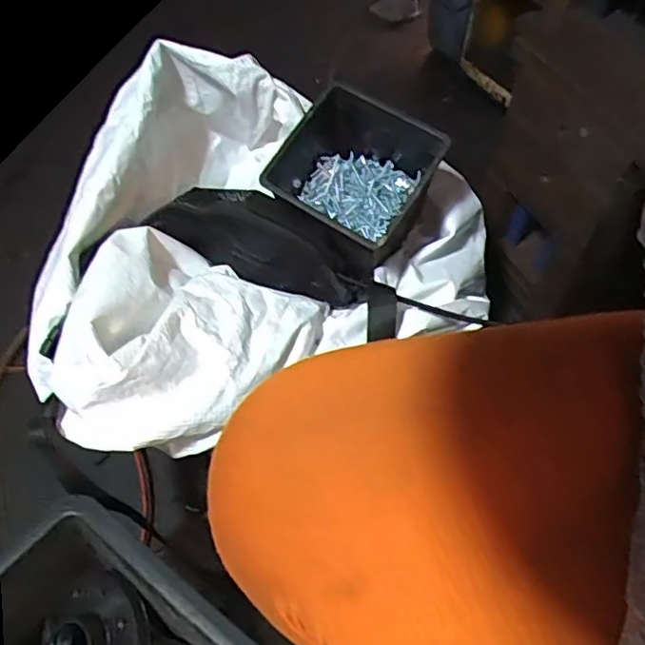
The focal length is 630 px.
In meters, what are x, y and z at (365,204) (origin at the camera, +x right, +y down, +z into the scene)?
(0.042, -0.115, 0.613)

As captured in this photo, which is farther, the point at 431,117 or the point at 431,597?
the point at 431,117

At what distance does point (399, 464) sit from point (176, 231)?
1.127ft

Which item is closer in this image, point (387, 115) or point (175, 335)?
point (175, 335)

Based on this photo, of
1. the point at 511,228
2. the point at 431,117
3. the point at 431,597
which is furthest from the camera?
the point at 431,117

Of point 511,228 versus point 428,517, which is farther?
point 511,228

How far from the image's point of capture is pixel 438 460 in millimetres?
286

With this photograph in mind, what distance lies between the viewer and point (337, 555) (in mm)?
281

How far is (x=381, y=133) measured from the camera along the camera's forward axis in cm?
62.5

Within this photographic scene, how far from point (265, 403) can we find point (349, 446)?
0.044 m

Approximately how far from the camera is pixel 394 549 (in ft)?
0.927

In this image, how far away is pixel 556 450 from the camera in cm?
29.8

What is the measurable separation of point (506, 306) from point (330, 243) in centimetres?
32.9

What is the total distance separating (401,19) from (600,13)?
1.038 m

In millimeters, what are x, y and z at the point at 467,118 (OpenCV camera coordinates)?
(265, -373, 1150)

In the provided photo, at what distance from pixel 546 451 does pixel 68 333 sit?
0.334 m

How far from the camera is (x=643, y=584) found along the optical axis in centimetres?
26.6

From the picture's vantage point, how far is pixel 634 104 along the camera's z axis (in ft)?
1.987

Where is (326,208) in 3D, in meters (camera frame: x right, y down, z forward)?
(0.004, -0.112, 0.619)

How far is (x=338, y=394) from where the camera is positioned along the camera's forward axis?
0.983ft

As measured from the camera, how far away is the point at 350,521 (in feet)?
0.925

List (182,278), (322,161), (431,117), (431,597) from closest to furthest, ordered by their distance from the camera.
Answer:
1. (431,597)
2. (182,278)
3. (322,161)
4. (431,117)

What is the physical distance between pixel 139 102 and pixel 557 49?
42.3cm
